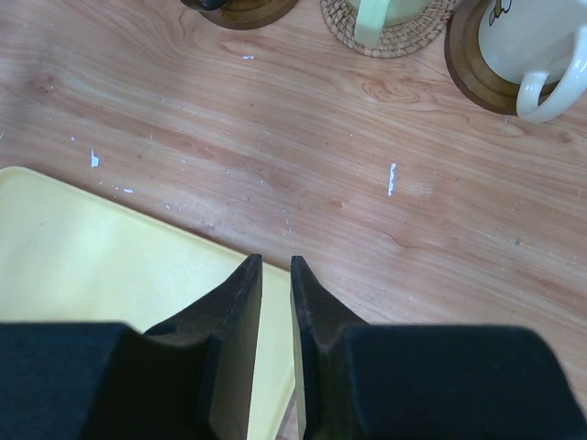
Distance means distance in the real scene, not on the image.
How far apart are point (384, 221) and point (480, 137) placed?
0.100 meters

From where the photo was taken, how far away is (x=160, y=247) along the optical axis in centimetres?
29.6

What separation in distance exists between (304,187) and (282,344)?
12.7 centimetres

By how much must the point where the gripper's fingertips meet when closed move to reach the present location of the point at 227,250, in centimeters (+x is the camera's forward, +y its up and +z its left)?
(13.7, -0.7, 4.4)

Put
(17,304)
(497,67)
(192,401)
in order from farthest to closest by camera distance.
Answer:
(17,304) > (497,67) > (192,401)

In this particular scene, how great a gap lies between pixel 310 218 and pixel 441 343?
256 mm

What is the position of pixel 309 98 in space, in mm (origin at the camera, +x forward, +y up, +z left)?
(292, 98, -15)

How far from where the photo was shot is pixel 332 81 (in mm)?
291

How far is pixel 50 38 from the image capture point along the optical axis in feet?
1.036

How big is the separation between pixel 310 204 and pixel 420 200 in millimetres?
87

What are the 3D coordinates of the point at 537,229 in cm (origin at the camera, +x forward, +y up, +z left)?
(27.2, -0.9, -19.0)

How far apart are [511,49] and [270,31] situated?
0.597 feet

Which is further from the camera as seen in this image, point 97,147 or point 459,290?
point 97,147

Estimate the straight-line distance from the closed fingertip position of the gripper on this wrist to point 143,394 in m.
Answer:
0.111

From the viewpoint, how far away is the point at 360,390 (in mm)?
30

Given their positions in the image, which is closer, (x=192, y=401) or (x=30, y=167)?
(x=192, y=401)

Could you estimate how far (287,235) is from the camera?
0.951 ft

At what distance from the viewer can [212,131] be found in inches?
11.77

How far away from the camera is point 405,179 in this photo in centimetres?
28.3

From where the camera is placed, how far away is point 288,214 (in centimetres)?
29.1

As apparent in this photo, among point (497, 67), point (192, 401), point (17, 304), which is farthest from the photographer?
point (17, 304)

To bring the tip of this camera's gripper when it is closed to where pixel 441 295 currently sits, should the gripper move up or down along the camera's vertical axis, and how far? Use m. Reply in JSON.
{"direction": "down", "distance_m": 0.041}

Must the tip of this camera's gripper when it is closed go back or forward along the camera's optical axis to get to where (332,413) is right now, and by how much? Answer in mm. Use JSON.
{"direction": "back", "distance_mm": 110}

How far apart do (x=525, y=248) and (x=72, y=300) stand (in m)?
0.371

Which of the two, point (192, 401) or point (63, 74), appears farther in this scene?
point (63, 74)

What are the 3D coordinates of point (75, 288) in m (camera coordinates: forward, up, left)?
(0.302, -0.060, 0.184)

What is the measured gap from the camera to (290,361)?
28.2 centimetres
